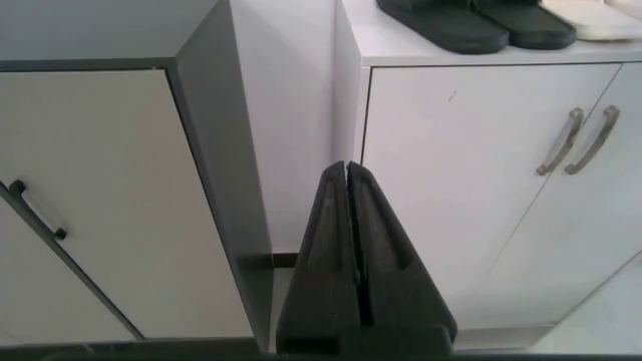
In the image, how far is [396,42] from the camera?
303mm

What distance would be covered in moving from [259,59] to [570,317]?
0.783m

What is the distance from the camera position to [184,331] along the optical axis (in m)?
0.650

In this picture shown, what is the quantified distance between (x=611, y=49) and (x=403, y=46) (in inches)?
7.17

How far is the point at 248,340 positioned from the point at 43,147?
0.522 meters

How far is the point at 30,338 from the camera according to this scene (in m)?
0.643

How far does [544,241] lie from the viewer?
0.479 meters

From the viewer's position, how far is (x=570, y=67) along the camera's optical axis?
0.959ft

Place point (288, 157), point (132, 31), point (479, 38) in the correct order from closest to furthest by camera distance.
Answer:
point (479, 38) → point (132, 31) → point (288, 157)

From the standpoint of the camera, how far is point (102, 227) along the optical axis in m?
0.432

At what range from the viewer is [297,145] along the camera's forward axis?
660 millimetres

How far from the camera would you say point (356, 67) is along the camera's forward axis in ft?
1.012

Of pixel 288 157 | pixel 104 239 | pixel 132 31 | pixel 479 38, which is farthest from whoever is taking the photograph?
pixel 288 157

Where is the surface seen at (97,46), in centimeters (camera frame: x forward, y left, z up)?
(30.9, 21.2, 13.2)

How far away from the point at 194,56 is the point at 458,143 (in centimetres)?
29.3

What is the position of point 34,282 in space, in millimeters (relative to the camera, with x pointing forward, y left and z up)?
(513, 452, -154)

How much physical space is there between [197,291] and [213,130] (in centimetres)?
29.9

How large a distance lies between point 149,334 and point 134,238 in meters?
0.316

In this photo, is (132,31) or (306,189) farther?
(306,189)

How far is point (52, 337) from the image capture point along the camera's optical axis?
64.7 centimetres

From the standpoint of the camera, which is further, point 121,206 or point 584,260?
point 584,260

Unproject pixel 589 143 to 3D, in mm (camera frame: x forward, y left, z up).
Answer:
(353, -293, 45)

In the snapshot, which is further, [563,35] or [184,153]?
[184,153]
